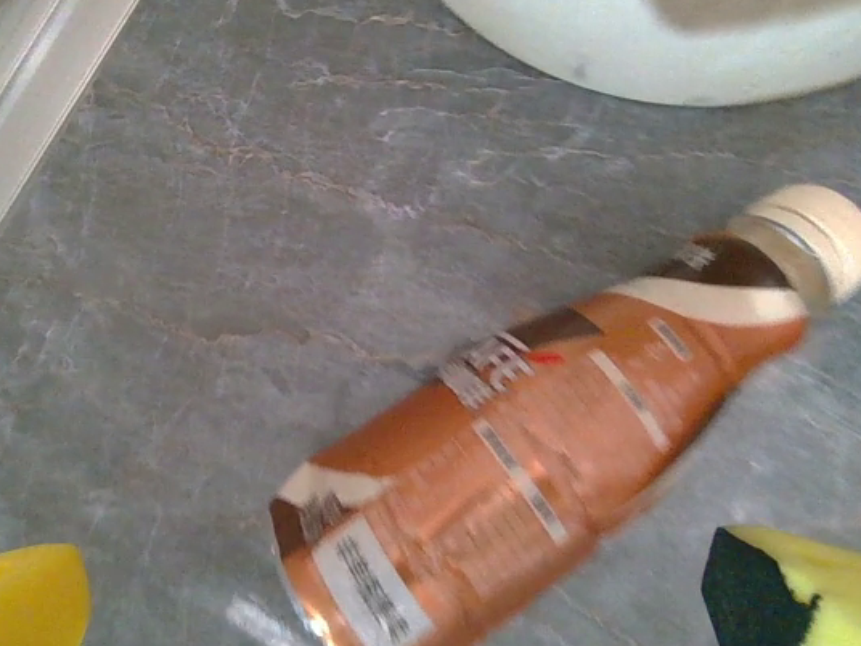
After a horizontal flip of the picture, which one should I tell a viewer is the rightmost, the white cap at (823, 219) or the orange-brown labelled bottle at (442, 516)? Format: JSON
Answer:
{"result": "the orange-brown labelled bottle"}
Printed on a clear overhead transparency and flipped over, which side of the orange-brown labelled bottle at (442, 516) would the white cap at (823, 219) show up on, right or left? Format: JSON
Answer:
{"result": "left"}
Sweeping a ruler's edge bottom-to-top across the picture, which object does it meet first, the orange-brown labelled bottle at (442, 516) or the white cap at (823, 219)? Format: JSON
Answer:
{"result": "the orange-brown labelled bottle"}
